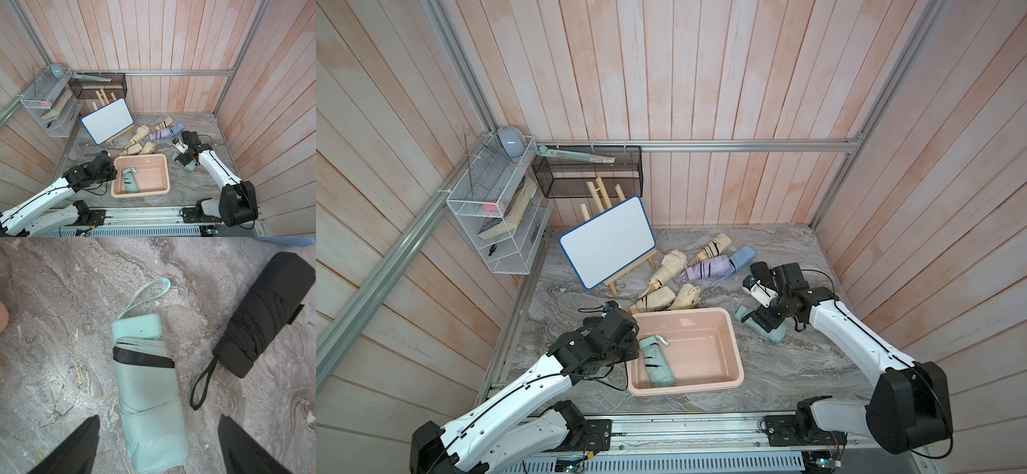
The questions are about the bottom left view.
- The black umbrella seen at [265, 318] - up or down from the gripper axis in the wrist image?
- up
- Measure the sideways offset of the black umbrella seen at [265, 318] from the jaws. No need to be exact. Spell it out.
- five inches to the right
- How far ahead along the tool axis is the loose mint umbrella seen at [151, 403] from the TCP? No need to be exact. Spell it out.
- two inches
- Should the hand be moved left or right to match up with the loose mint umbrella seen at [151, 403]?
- left
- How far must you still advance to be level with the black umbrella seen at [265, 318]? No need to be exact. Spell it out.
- five inches
